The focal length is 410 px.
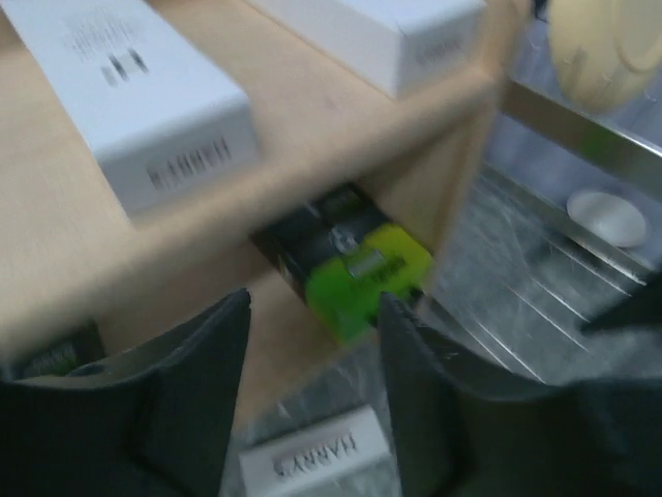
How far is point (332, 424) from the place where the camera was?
1.595 feet

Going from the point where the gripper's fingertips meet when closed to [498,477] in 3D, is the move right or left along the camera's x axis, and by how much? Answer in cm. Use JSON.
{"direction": "right", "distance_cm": 2.6}

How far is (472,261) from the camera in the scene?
2.185 ft

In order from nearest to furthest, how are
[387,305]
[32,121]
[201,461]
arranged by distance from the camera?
[201,461] → [387,305] → [32,121]

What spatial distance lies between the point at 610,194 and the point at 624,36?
17.59 inches

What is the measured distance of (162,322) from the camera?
37.2cm

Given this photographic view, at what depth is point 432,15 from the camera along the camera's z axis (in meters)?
0.188

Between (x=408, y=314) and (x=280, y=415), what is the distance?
46.1cm

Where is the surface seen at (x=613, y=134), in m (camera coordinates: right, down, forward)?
(0.200, -0.082, 0.282)

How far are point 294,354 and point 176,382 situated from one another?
0.921 feet

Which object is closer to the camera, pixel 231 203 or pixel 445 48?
pixel 231 203

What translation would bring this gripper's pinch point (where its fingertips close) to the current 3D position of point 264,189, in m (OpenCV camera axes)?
(-0.021, -0.043, 0.017)

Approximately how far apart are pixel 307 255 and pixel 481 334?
1.176 ft

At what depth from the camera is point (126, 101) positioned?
14.6 centimetres

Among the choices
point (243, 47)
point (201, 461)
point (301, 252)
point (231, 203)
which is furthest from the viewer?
point (301, 252)

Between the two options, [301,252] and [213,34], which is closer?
[213,34]

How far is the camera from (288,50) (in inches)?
9.23

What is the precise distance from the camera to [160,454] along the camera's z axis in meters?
0.069

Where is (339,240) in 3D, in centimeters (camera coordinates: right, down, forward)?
(0.9, -0.9, 35.6)

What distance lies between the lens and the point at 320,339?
356 mm

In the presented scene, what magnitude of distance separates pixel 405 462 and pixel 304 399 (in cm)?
48.0

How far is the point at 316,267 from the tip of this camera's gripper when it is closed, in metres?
0.190

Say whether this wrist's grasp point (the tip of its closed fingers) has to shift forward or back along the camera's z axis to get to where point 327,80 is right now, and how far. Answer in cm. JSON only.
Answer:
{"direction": "forward", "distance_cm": 6.5}

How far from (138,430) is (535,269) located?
69.5cm

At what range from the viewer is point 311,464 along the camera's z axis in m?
0.458

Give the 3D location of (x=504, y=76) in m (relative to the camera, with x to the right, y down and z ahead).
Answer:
(0.095, -0.095, 0.219)

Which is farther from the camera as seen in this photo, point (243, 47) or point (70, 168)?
point (243, 47)
